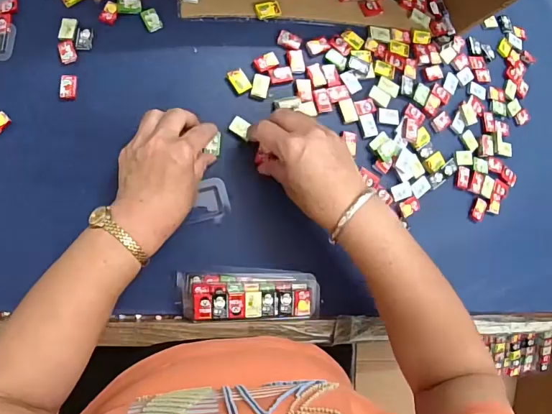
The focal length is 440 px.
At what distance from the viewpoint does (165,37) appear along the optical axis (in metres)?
0.455

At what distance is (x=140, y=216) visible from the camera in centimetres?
36.9

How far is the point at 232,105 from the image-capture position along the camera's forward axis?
46.6 cm

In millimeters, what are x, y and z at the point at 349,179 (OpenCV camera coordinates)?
(68, -26, 401)

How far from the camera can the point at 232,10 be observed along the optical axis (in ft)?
1.538

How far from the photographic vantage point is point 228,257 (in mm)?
459

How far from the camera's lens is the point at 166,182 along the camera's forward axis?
1.252ft

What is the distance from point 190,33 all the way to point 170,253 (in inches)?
9.62

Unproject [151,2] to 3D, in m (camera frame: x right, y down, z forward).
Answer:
(-0.125, -0.237, 0.451)

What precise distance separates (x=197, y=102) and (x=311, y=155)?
148mm

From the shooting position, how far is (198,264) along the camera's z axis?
45.5 cm

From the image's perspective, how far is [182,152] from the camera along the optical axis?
381 mm

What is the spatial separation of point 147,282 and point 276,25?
0.326 m

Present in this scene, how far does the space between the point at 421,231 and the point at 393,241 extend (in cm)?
14.6

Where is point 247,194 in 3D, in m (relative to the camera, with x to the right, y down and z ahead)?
(-0.030, -0.013, 0.465)

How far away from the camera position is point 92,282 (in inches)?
13.23
